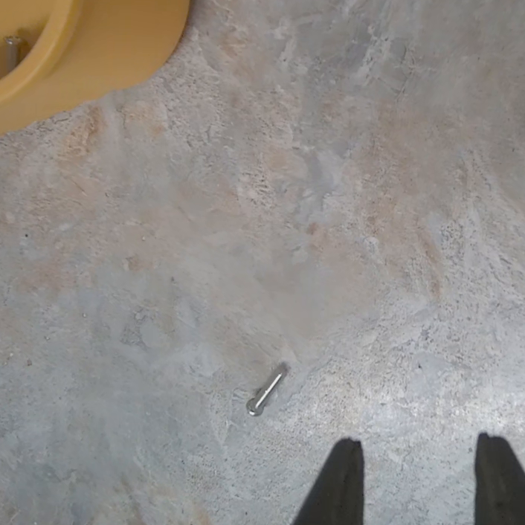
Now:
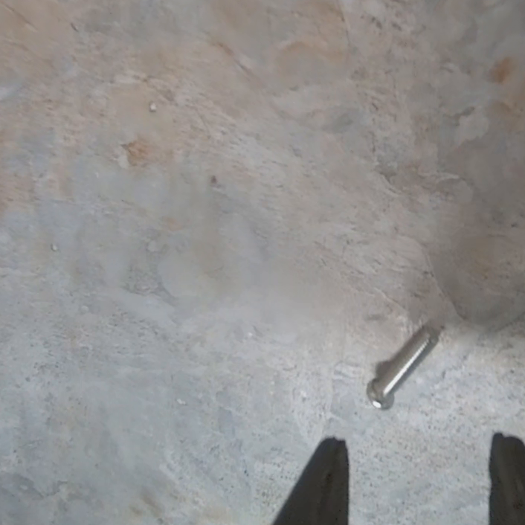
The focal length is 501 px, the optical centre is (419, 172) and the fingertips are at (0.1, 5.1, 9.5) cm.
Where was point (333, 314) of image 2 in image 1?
[232, 359]
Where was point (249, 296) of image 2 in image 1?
[188, 347]
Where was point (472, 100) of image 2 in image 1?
[299, 242]
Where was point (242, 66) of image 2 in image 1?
[189, 219]
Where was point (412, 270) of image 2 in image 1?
[273, 333]
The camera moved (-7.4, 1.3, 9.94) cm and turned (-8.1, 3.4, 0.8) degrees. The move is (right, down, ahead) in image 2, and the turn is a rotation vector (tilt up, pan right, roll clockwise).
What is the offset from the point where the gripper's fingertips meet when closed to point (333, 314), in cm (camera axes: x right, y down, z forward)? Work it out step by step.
In image 1: (232, 359)
Lens distortion: small
Without the rotation = (232, 359) rotated by (8.1, -3.4, -0.8) degrees = (208, 288)
Shift in x = 208 - 333 = -125 px
Pixels from centre = 208 - 419 = -211 px
Depth = (focal length * move right - pixels from centre * move ahead) / shift = (501 * (-7.4) - (-211) * 9.94) / (-125) = (-3707.4 - (-2097.34)) / (-125) = -1610.06 / (-125) = 12.9 cm
Right of the camera ~ -2.2 cm
Down from the camera ~ 3.4 cm
Offset = (right, down, depth) - fingertips = (-2.2, 3.4, 12.9) - (0.1, 5.1, 9.5) = (-2.3, -1.7, 3.4) cm
Between the fingers? no
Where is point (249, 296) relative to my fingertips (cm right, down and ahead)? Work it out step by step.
In image 1: (188, 347)
Lens distortion: small
Without the rotation = (188, 347) rotated by (8.1, -3.4, -0.8) degrees = (163, 278)
Shift in x = 163 - 249 = -86 px
Pixels from centre = 163 - 419 = -256 px
Depth = (focal length * move right - pixels from centre * move ahead) / shift = (501 * (-7.4) - (-256) * 9.94) / (-86) = (-3707.4 - (-2544.64)) / (-86) = -1162.76 / (-86) = 13.5 cm
Right of the camera ~ -4.6 cm
Down from the camera ~ 3.1 cm
Offset = (right, down, depth) - fingertips = (-4.6, 3.1, 13.5) - (0.1, 5.1, 9.5) = (-4.7, -2.0, 4.0) cm
Between the fingers? no
